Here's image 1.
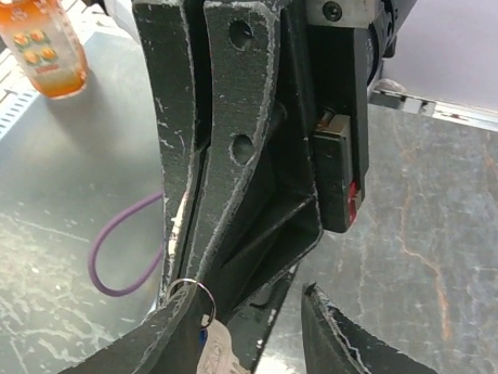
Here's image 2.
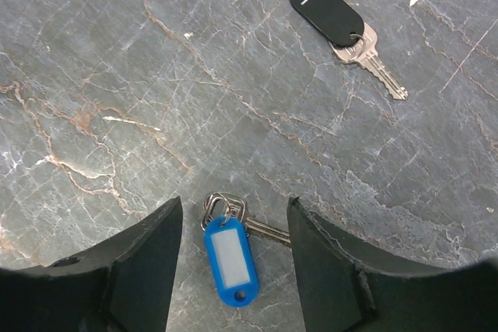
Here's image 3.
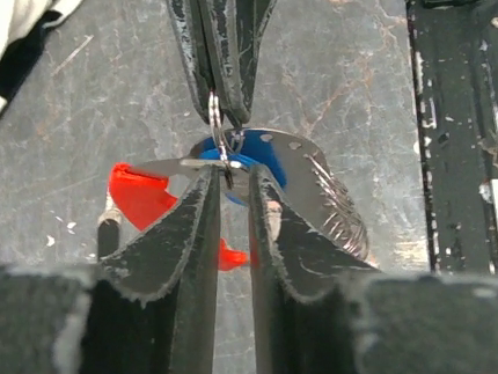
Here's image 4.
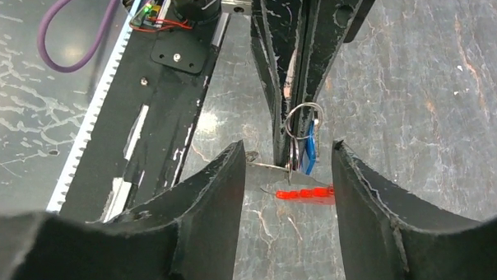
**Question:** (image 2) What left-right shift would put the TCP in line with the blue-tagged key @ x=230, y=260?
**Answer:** 0.2cm to the left.

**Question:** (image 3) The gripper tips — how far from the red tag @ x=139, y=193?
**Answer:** About 4.6cm.

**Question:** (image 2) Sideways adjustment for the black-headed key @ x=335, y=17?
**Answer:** 5.5cm to the right.

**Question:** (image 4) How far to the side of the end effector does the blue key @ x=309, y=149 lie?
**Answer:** 1.0cm to the right.

